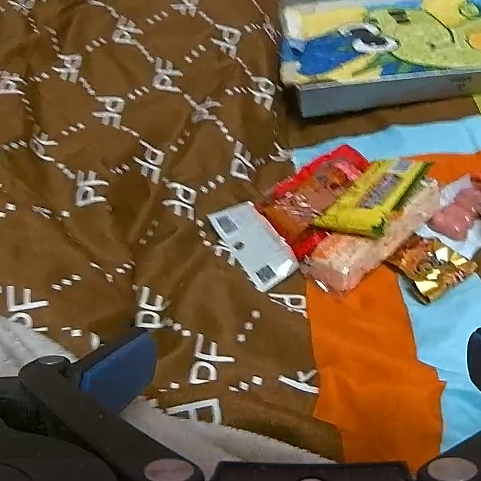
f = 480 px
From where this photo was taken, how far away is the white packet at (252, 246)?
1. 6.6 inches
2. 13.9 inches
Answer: 2
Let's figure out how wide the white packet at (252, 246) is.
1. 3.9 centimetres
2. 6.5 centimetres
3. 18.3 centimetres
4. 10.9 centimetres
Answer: 1
